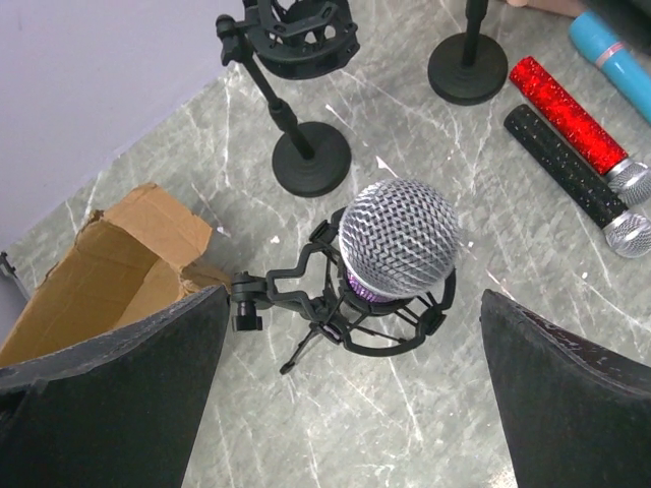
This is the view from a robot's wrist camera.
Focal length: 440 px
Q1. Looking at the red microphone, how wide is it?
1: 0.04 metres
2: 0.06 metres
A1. 1: 0.04 metres

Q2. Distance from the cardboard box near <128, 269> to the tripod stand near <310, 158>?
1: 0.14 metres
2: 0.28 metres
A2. 2: 0.28 metres

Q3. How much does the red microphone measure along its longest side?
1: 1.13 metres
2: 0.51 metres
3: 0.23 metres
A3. 3: 0.23 metres

